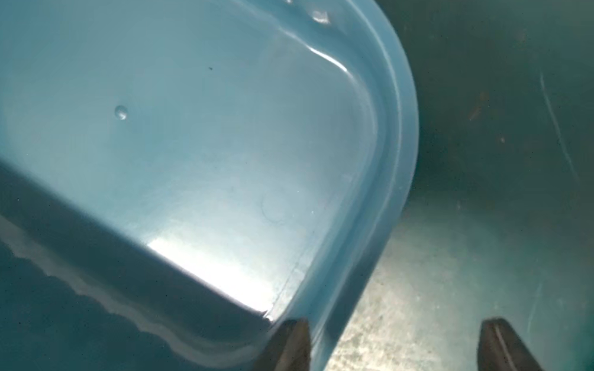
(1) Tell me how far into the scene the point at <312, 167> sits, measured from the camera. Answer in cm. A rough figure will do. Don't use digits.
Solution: eighteen centimetres
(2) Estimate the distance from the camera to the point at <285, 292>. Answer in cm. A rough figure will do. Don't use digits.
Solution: nineteen centimetres
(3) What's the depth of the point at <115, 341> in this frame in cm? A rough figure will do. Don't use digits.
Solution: nineteen centimetres
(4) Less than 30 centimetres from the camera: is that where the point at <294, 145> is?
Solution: yes
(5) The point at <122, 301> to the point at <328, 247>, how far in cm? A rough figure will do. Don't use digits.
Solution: nine centimetres
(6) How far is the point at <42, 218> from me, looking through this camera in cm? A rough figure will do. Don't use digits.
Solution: twenty-one centimetres
